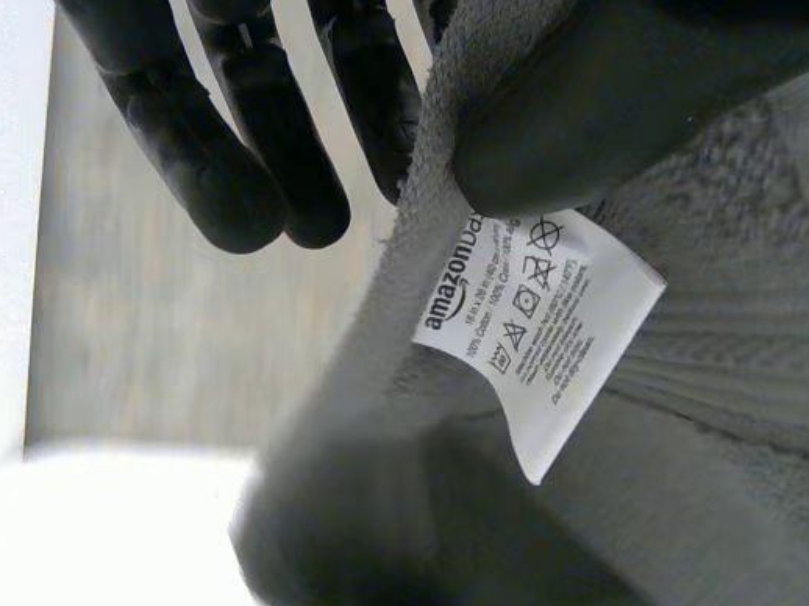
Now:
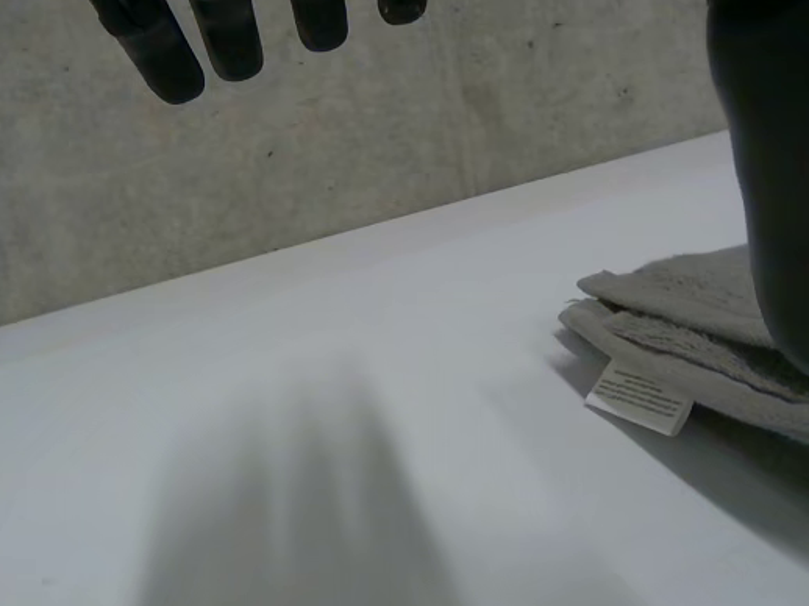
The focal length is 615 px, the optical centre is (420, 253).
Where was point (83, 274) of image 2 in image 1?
[191, 421]
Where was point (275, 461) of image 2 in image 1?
out of view
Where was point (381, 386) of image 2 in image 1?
out of view
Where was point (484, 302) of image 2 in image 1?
out of view
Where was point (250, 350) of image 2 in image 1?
out of view
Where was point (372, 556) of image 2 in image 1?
out of view
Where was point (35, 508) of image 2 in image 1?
out of view
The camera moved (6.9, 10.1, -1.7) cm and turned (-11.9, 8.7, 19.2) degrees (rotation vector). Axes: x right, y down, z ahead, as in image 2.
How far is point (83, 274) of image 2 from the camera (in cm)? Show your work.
Match in image 1: (191, 421)
Lens distortion: small
Corrected for the turn = (191, 421) rotated by (11.9, -8.7, -19.2) degrees = (143, 379)
Shift in y = 379 − 274 = 105 px
Pixels from centre = 379 − 253 = 126 px
Depth = (focal length × move down − pixels from centre × move ahead) ÷ shift = (615 × 10.1 − 126 × (-1.7)) ÷ 105 = (6211.5 − (-214.2)) ÷ 105 = 6425.7 ÷ 105 = 61.2 cm
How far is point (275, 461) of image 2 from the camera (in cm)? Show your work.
Match in image 1: out of view, so can't triangulate
Depth by eye ≈ 27.8 cm
